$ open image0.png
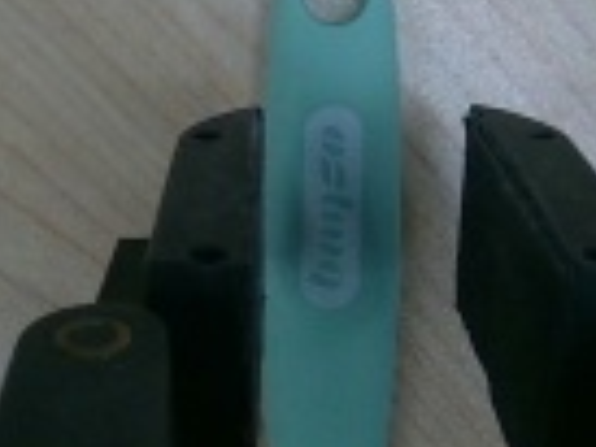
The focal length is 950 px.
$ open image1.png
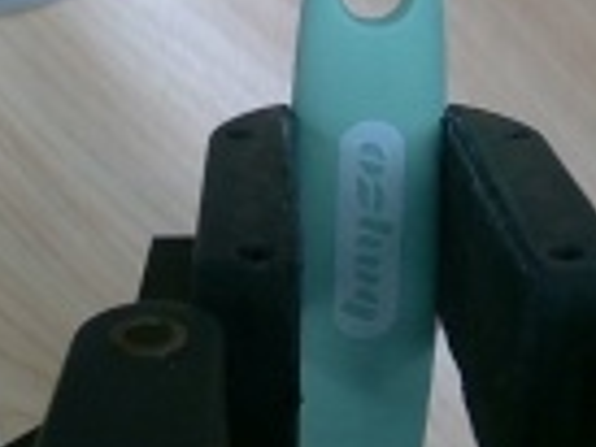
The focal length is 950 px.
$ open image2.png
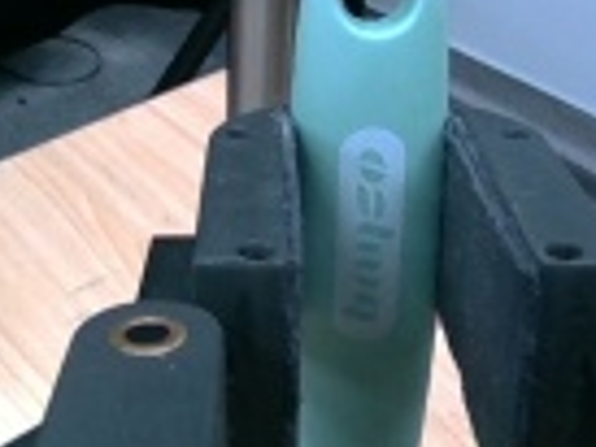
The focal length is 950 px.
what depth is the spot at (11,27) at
179.2cm
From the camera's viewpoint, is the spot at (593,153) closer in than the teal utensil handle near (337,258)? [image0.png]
No
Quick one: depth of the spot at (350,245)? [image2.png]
10.7cm
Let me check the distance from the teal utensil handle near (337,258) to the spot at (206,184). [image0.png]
2.1cm
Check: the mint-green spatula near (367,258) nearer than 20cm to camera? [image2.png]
Yes
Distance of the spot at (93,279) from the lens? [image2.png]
58.9cm
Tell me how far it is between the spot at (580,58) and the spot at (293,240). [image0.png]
5.0cm
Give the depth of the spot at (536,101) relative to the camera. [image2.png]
179.4cm
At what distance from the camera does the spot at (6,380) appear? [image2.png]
52.7cm
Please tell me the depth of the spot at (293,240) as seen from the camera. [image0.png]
9.9cm
